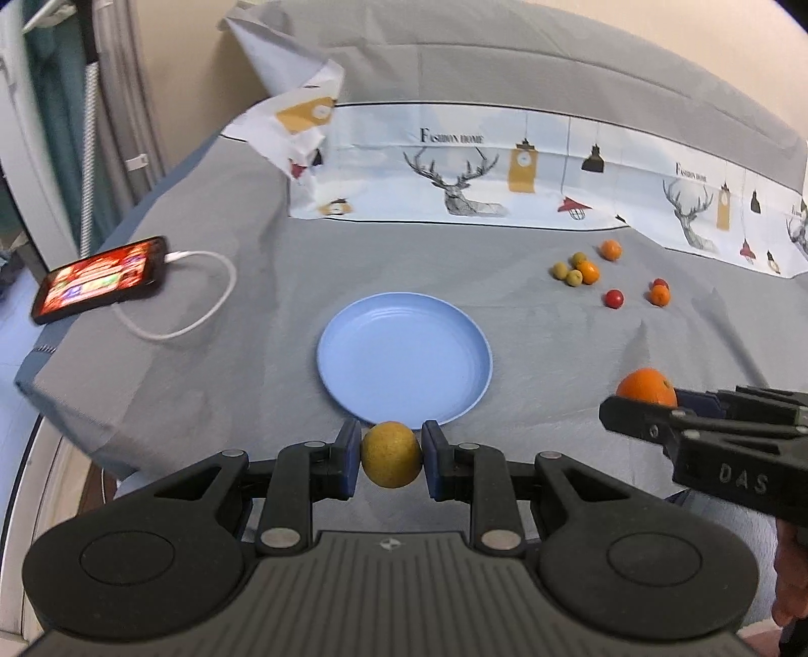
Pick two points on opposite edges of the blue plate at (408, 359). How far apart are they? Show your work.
Actual size ≈ 19.5 cm
Edges: (318, 348), (491, 372)
Size in the image = √((491 − 318)² + (372 − 348)²) = 175 px
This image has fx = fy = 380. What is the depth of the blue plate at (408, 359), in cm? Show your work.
Depth = focal length × actual size / size in the image = 380 × 19.5 / 175 = 42.3 cm
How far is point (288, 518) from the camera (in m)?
0.066
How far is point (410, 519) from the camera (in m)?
0.321
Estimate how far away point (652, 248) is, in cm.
59.1
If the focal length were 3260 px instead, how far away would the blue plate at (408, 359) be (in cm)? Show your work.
Depth = focal length × actual size / size in the image = 3260 × 19.5 / 175 = 363.3 cm
